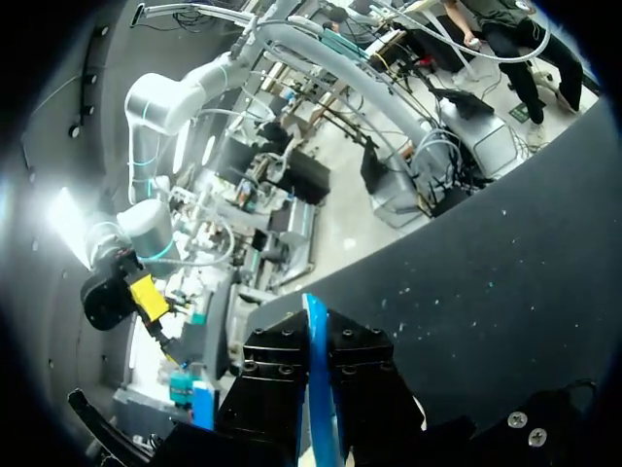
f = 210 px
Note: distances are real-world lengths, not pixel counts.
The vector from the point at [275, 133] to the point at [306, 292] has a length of 394 cm.
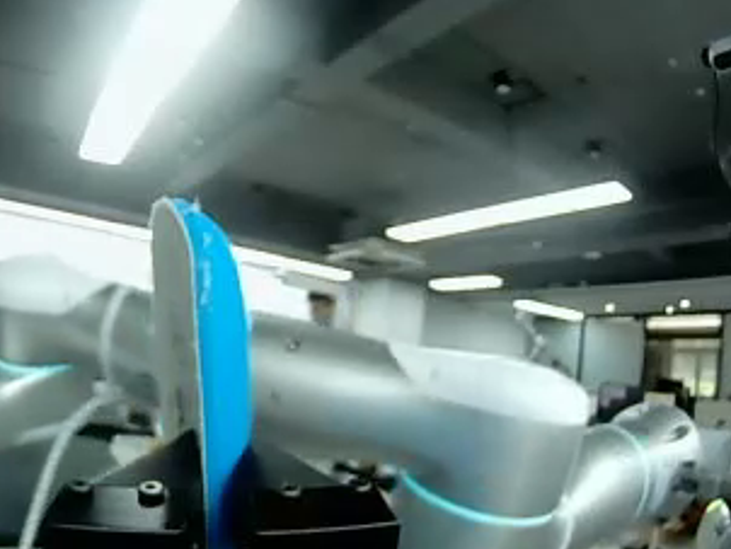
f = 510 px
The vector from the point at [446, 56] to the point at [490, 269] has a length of 361 cm.
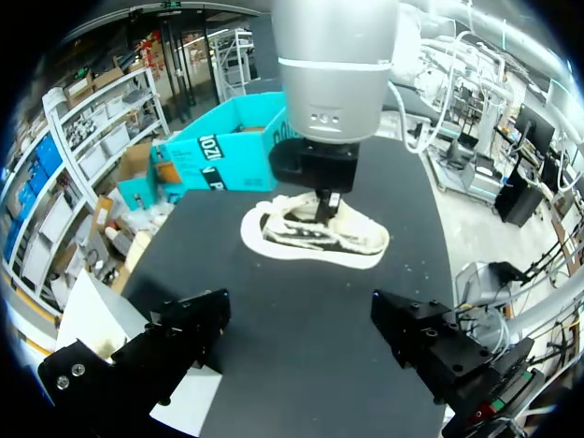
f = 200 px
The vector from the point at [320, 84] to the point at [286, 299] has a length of 29 cm.
